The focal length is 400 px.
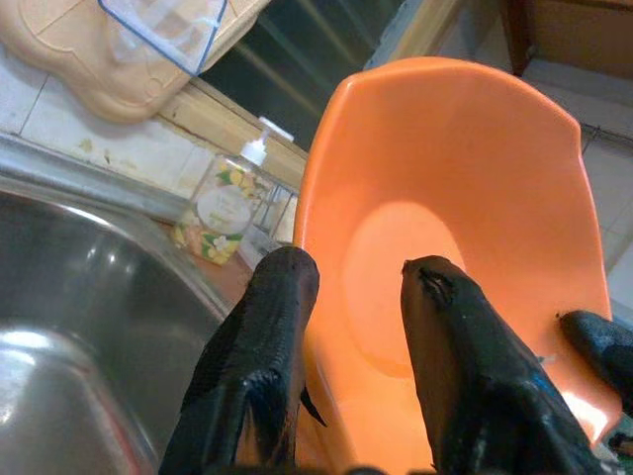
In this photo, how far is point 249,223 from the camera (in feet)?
1.626

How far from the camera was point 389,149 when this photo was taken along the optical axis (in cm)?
17.1

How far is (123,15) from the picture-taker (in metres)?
0.363

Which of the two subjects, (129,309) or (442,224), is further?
(129,309)

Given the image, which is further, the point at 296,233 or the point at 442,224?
the point at 442,224

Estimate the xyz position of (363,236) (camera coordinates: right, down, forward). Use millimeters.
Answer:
(19, -2, 181)

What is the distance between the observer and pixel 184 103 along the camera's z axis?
20.16 inches

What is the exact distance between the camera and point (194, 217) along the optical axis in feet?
1.517

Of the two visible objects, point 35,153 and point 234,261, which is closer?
point 35,153

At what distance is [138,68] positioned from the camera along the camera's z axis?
42.6 cm

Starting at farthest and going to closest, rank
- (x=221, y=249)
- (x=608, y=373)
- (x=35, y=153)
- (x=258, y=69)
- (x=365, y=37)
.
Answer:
(x=365, y=37)
(x=258, y=69)
(x=221, y=249)
(x=35, y=153)
(x=608, y=373)

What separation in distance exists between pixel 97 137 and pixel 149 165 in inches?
2.88

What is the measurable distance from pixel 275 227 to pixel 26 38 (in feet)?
1.195

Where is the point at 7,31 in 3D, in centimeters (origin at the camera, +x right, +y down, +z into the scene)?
(-27.1, -18.1, 34.3)

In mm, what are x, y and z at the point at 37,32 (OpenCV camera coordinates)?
(-254, -187, 355)

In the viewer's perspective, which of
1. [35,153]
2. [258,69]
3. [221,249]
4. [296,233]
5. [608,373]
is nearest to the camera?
[296,233]

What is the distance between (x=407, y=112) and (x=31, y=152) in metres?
0.393

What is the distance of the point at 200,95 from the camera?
0.544 meters

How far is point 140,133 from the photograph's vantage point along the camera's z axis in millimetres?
481

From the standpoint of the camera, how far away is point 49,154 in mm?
404

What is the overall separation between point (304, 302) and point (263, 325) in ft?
0.043

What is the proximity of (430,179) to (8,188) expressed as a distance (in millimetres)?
354

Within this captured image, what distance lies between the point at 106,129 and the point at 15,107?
85 millimetres
